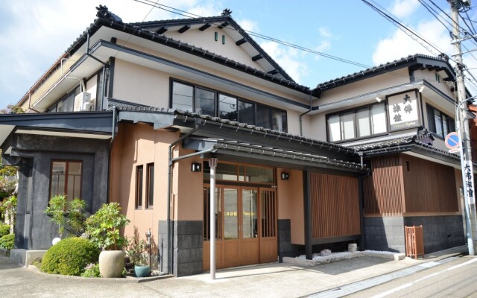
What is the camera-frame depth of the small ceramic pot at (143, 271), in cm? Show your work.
Opposite edges: (134, 271), (150, 271)
Physical span parallel to the image plane ≈ 37.8 cm
Span in the image = 150 − 134 = 16 px
Focal length ≈ 370 px
Distance from the camera = focal length × physical span ÷ span in the image = 370 × 37.8 ÷ 16 = 874.1 cm
